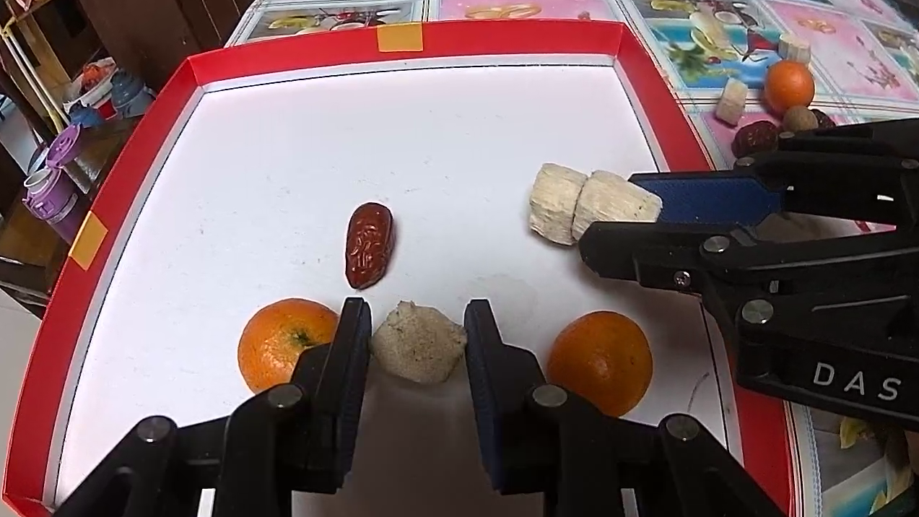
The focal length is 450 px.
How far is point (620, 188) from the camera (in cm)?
13.5
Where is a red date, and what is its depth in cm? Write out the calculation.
Position in the image: (371, 224)
Opposite edges: (366, 286), (372, 202)
Apparent span = sqrt((372 - 366)^2 + (286 - 202)^2) = 84 px
Actual span: about 3.1 cm
Distance from the camera = focal length * actual span / apparent span = 450 * 3.1 / 84 = 16.6 cm
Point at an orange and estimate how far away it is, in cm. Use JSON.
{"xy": [600, 357], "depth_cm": 10.6}
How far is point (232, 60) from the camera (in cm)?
24.4
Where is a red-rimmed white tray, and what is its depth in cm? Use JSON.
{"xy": [223, 211], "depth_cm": 19.1}
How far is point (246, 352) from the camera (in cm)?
11.8
